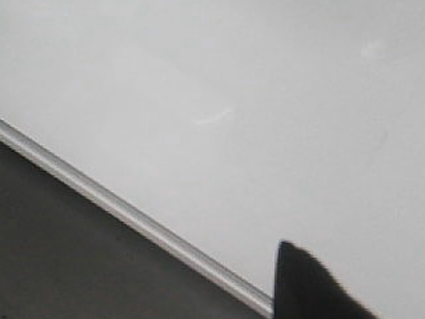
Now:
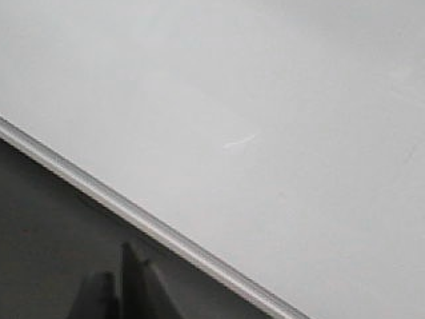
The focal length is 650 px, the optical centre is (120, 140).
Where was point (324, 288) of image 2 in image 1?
hidden
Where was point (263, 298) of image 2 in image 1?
[238, 281]
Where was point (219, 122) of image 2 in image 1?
[196, 104]
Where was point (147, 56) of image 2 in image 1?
[122, 36]
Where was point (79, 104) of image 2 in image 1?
[51, 84]
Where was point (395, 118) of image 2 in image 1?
[375, 102]
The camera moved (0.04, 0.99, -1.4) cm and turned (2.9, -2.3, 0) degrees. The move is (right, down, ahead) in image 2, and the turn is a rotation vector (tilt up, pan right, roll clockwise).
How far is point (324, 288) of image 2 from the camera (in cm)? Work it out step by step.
In image 1: hidden, so can't triangulate
Depth by eye ~ 43.6 cm
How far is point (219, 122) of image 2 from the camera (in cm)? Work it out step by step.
In image 1: (196, 104)
Lens distortion: small
With the camera's turn undone = (196, 104) rotated by (-2.9, 2.3, 0) degrees = (222, 137)
Parallax in y = 137 - 122 = 15 px
Pixels from centre = 137 - 140 = -3 px
Depth = (focal length * move down - pixels from centre * move ahead) / parallax = (650 * 0.99 - (-3) * (-1.4)) / 15 = (643.5 - 4.2) / 15 = 639.3 / 15 = 42.6 cm
